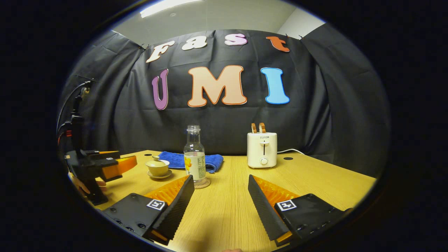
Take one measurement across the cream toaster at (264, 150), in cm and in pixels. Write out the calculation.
Physical size ~ 13.0 cm
Opposite edges: (246, 150), (277, 150)
Size in pixels = 277 - 246 = 31 px
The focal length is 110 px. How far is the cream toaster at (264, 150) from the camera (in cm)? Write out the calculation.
Distance = focal length * physical size / size in pixels = 110 * 13.0 / 31 = 46.1 cm
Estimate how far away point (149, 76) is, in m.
0.711
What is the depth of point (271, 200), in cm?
7.9
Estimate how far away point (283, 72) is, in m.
0.629
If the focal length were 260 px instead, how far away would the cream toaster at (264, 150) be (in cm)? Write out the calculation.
Distance = focal length * physical size / size in pixels = 260 * 13.0 / 31 = 109.0 cm
